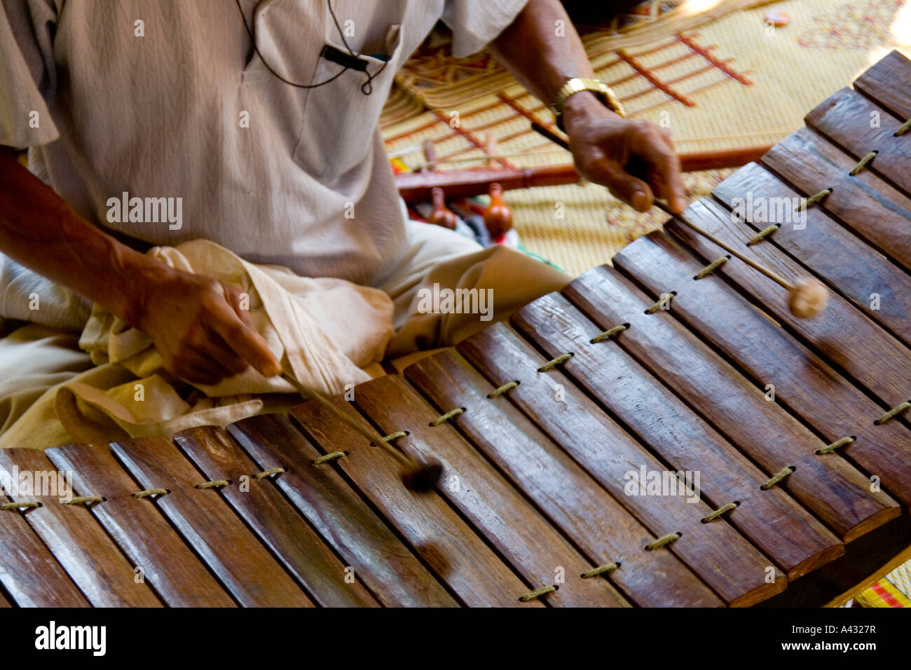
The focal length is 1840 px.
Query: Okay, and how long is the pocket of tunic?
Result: Approximately 17cm
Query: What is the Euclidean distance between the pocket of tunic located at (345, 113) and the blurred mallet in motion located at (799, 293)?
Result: Approximately 46cm
